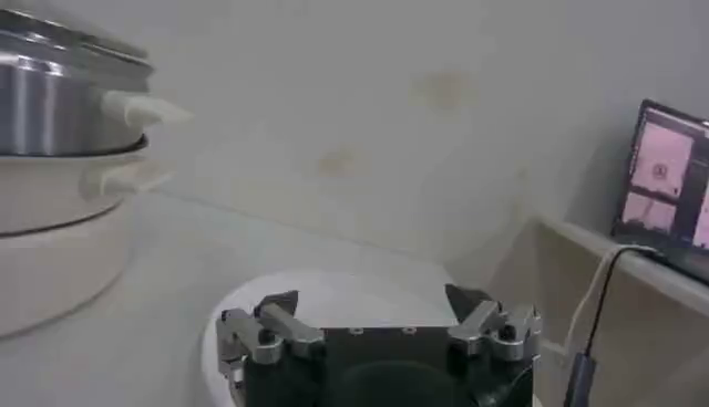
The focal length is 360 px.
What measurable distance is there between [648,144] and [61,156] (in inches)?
33.27

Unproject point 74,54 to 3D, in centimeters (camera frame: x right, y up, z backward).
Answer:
(-19.4, 10.6, -24.5)

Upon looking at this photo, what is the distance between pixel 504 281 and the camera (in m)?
0.771

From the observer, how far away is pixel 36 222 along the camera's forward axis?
0.860 feet

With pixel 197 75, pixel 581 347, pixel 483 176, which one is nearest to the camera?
pixel 581 347

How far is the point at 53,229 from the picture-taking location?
27.6 centimetres

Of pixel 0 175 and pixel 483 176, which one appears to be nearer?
pixel 0 175

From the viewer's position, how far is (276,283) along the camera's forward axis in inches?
16.62

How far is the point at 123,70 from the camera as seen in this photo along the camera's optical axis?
28.9 cm

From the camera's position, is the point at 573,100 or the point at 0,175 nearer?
the point at 0,175

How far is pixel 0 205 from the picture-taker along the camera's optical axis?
24.0 cm

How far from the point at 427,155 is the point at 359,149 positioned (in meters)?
0.130

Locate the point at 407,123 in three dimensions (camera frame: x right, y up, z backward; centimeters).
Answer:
(9.3, 15.9, -67.0)

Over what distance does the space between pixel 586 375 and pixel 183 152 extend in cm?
72.4

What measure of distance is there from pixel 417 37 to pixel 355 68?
12.2cm

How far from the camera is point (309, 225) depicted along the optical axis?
70.0cm

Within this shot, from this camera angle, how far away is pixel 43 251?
0.271 m
